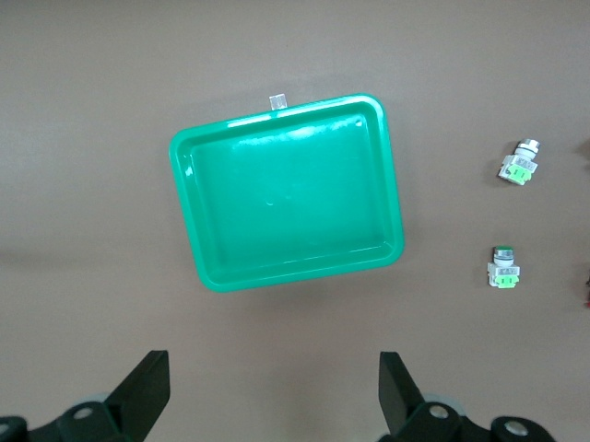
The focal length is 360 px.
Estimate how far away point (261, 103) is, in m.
0.551
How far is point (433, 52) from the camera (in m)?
0.523
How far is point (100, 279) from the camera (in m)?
0.621
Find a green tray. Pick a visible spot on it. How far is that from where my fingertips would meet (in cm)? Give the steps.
Where the fingertips would meet: at (275, 359), depth ≈ 16.4 cm
Green tray: at (287, 193), depth ≈ 57.2 cm
Ahead = object depth - fingertip depth = 57.2 - 16.4 = 40.8 cm
Right of the fingertips ≈ -0.7 cm
Down from the fingertips ≈ -11.2 cm
Distance = √(ahead² + right² + down²) = √(40.8² + (-0.7)² + (-11.2)²) = 42.3 cm
